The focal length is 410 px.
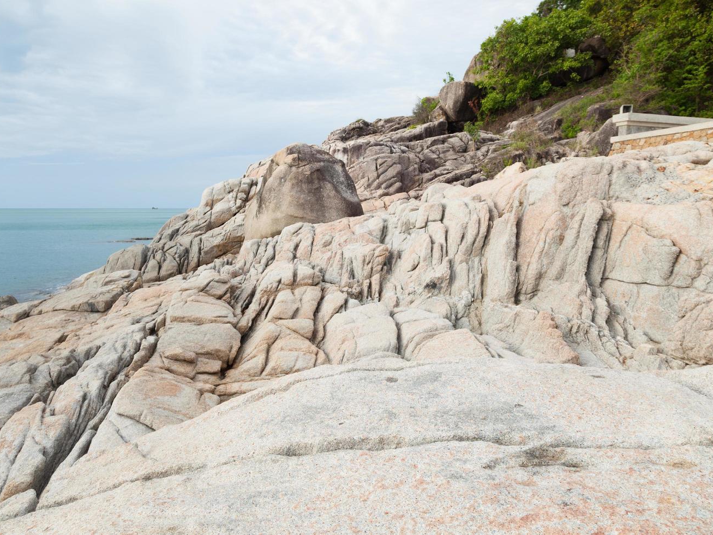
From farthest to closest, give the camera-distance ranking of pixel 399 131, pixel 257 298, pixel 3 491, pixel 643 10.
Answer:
pixel 399 131 > pixel 643 10 > pixel 257 298 > pixel 3 491

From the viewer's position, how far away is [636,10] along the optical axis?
122ft

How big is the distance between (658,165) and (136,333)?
57.7 ft

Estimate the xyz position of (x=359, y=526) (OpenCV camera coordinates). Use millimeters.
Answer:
(26, 2384, 3766)

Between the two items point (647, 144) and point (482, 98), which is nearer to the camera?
point (647, 144)

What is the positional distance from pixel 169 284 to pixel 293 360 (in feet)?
28.0

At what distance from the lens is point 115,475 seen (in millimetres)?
5442

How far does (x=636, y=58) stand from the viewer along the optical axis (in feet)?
104

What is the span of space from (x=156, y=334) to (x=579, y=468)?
11.8 metres

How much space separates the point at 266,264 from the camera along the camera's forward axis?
17087mm

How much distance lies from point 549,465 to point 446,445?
1.13 meters

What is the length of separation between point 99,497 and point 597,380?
7.39 m

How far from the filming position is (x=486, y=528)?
3.59 meters

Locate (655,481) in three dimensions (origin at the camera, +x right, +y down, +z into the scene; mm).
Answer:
(2936, 2107, 4134)

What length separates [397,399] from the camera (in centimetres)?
629

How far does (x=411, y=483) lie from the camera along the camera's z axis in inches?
168

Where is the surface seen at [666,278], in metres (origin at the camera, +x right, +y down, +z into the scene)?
(8.67, 0.30, 11.77)

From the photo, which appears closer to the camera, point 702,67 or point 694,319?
point 694,319

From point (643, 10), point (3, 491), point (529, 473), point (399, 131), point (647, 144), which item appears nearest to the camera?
point (529, 473)

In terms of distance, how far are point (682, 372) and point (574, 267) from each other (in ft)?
18.3

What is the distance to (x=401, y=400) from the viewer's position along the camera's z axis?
6.25 m

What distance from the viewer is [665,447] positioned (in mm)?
4930
